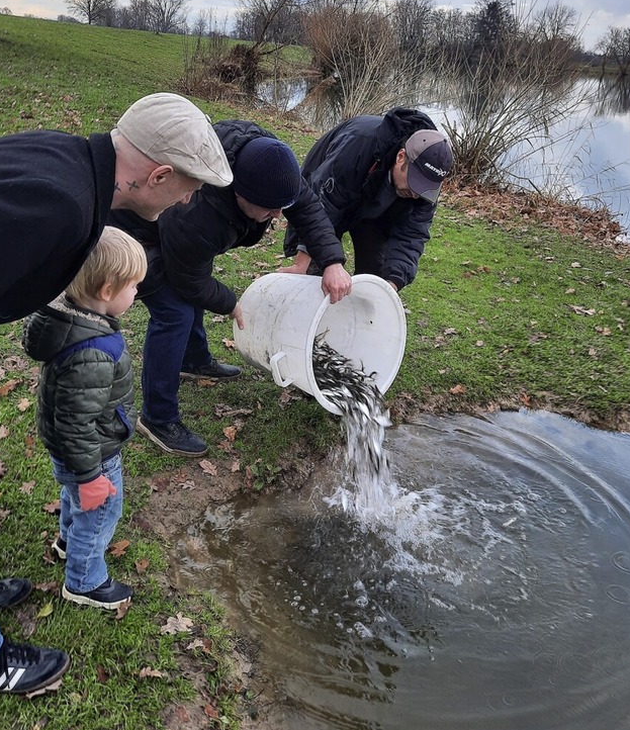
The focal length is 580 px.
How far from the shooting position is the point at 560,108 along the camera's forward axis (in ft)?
41.0

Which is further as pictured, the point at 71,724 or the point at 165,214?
the point at 165,214

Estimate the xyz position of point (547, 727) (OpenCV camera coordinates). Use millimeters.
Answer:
(1087, 1695, 2710)

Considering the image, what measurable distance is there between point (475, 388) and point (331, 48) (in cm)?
1442

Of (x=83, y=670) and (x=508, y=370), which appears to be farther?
(x=508, y=370)

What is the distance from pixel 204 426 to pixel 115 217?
172cm

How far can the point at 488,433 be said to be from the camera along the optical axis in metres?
4.88

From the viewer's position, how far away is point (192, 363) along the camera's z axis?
4.88 meters

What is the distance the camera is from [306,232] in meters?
3.70

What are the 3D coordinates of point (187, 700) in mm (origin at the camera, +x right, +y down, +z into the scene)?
(-564, 1483, 2566)

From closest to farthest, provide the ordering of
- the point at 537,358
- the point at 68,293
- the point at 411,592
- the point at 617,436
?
the point at 68,293, the point at 411,592, the point at 617,436, the point at 537,358

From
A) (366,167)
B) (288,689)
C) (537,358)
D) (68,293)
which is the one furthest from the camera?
(537,358)

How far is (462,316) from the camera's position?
265 inches

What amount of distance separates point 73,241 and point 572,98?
13038mm

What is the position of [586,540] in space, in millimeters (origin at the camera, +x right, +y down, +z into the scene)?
(1769, 1146, 3790)

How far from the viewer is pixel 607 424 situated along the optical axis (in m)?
5.16

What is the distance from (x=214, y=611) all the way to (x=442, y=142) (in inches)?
122

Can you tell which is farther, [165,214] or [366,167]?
[366,167]

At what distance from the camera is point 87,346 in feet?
7.35

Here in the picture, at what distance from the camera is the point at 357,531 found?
12.3ft

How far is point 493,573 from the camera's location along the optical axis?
11.5 ft

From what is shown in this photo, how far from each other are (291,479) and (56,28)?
32.5m

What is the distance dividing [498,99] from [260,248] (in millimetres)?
6824
